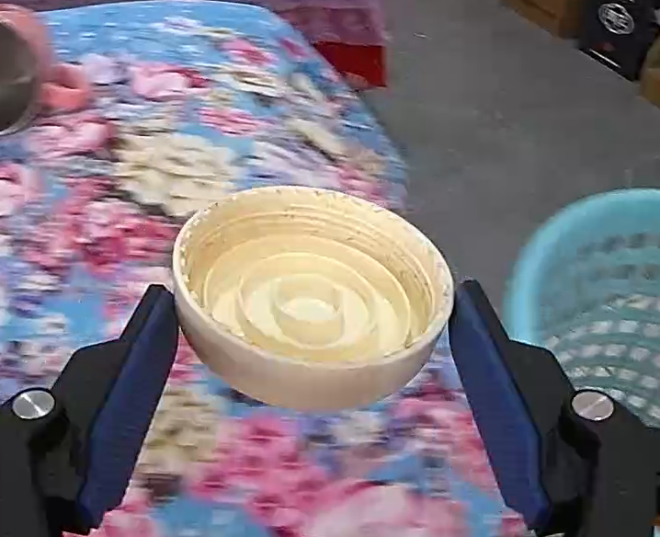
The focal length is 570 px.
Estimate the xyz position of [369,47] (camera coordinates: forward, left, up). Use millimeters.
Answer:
(1072, -82, 438)

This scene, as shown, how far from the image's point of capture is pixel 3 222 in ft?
0.81

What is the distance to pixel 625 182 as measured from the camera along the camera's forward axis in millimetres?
1222

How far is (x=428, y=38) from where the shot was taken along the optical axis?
69.05 inches

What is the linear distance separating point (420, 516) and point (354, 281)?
0.09m

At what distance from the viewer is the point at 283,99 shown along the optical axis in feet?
1.14

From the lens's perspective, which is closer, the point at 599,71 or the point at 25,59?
the point at 25,59

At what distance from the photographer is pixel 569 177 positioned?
1221mm

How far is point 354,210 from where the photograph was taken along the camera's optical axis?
0.14 meters

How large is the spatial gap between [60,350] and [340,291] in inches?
5.29

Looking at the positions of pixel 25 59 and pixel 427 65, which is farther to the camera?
pixel 427 65

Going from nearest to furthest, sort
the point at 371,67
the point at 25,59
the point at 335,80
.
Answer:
the point at 25,59, the point at 335,80, the point at 371,67

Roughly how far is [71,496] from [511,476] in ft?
0.20

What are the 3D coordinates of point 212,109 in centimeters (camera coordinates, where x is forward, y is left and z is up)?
(32.0, 6.9, 9.2)

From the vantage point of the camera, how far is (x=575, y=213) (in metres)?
0.28

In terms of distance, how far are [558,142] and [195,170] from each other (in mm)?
1255

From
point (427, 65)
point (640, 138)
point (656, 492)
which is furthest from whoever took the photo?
point (427, 65)

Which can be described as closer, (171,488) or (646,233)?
(171,488)

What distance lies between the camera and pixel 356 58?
108.6cm

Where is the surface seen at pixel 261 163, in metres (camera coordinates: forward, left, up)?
(0.287, 0.035, 0.054)

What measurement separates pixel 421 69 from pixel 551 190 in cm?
61.5

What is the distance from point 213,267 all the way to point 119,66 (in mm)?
298

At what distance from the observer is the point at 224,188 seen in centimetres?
27.4
